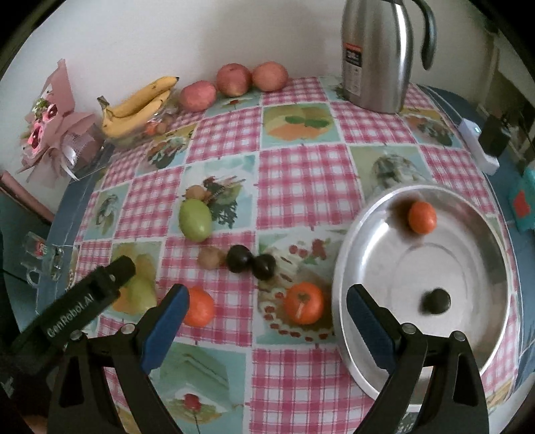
> For a vector drawn from the steel kettle to the small dark fruit at (264, 262) in image coordinates, does its horizontal component point left or right?
left
> With pixel columns counted from the left edge, is the steel kettle's column minus the centre column negative or positive?
positive
> In standard image coordinates, where y grows downward, which of the small dark fruit at (264, 262) or the steel kettle has the larger y value?
the small dark fruit
> With pixel columns counted from the left edge, is the round metal plate at (398, 264)'s column minus the centre column negative or positive?
positive
